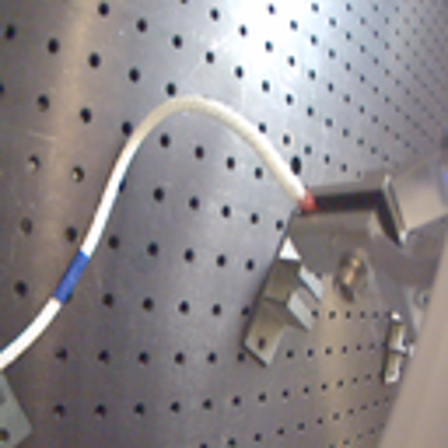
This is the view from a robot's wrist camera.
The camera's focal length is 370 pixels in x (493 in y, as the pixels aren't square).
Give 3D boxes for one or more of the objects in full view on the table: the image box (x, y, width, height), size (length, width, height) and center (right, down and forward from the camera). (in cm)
1. metal clip bracket: [245, 238, 77, 126], [6.5, 3.6, 2.8], [4.4, 4.5, 25.4] cm

